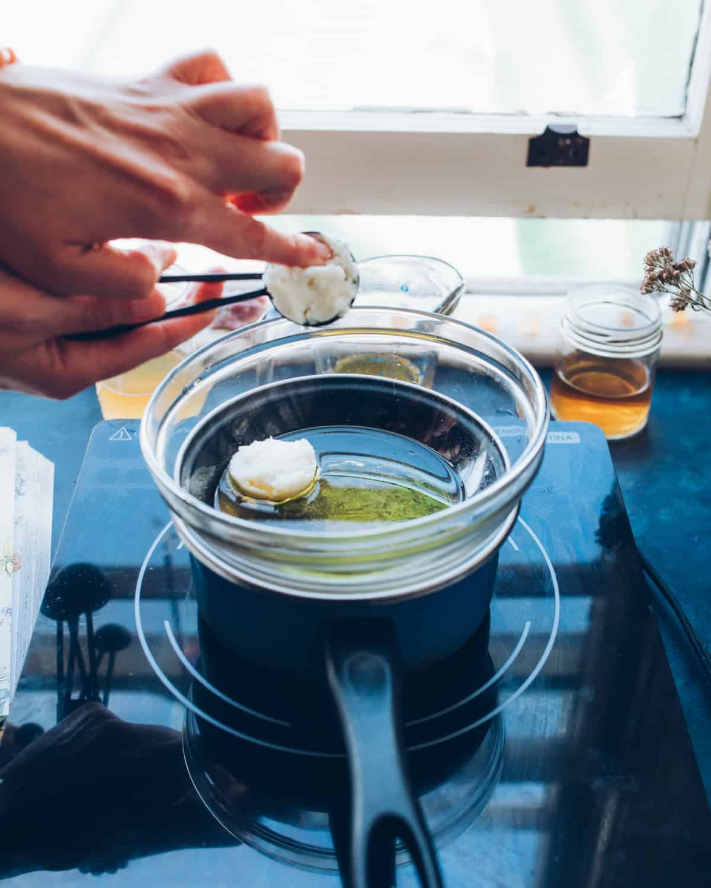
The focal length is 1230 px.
distance from the window latch at (558, 147) to the blurred glass dish at (410, 283) is roughly 15.5 cm
The metal measuring spoon at (220, 300) and the white butter on spoon at (314, 287) are 4.5 cm apart.
The width of the white butter on spoon at (314, 287) is 4.0 cm.
The longest measurement of the metal measuring spoon at (220, 300) is around 12.5 cm.
